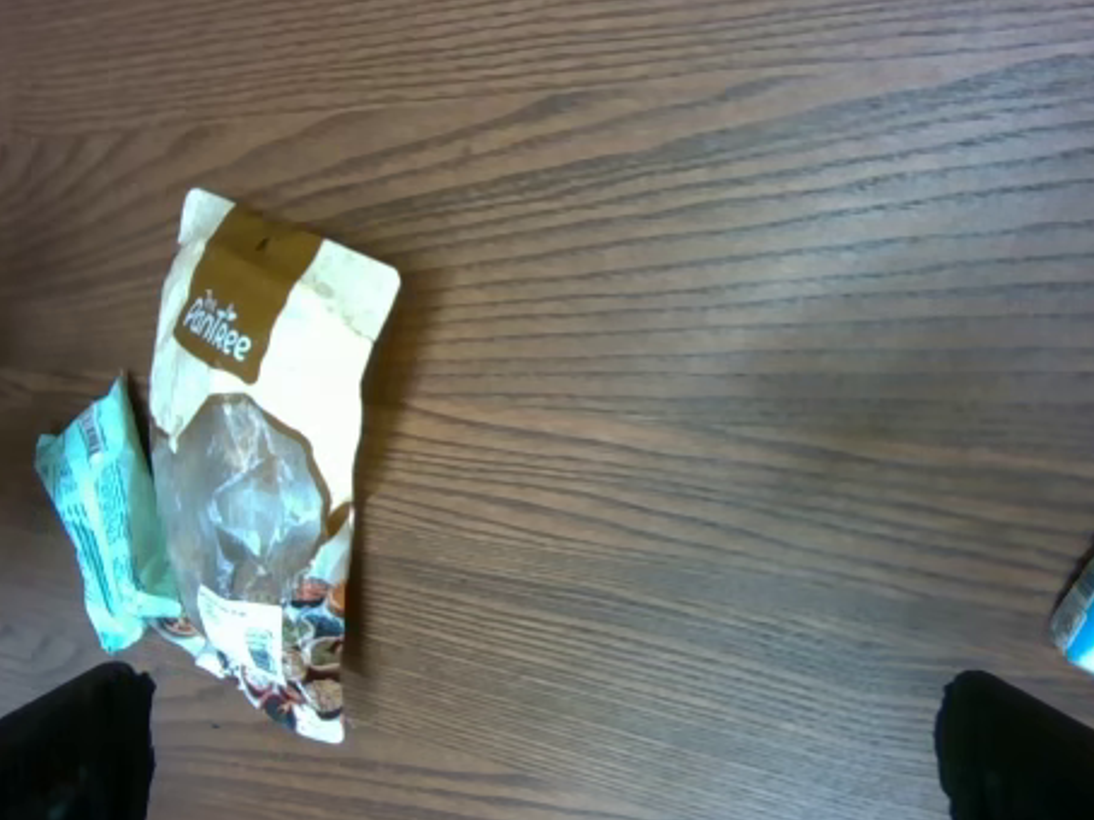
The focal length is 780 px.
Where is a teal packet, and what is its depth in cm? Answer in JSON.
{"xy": [92, 469], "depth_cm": 38.9}
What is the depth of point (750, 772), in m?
0.301
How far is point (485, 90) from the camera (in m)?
0.303
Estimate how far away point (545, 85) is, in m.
0.292
